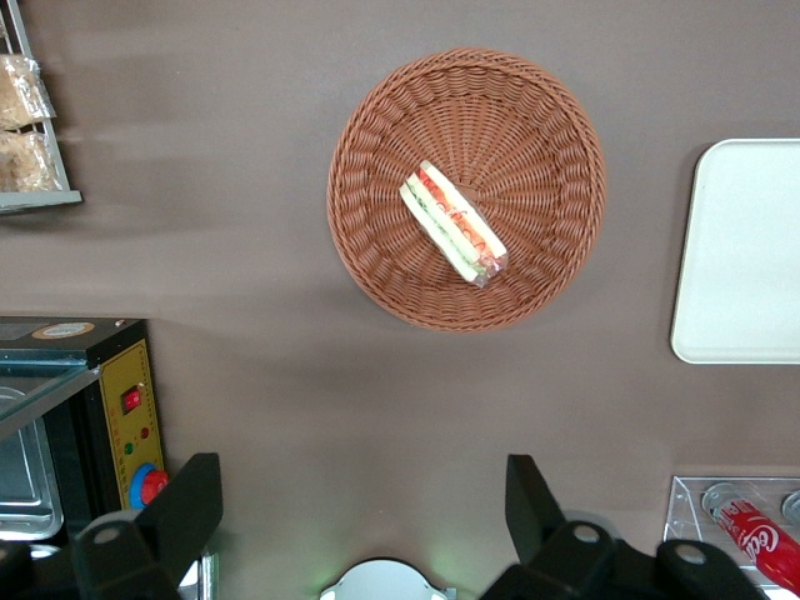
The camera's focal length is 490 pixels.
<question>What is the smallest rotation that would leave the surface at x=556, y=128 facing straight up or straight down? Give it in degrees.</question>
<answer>62°.</answer>
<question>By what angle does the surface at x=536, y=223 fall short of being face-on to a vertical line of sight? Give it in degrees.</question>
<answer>1°.</answer>
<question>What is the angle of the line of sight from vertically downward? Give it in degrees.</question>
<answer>15°.</answer>
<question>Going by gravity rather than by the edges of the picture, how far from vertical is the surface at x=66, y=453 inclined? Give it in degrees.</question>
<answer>75°.</answer>
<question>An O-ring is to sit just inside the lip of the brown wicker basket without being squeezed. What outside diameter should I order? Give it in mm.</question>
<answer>276 millimeters.</answer>
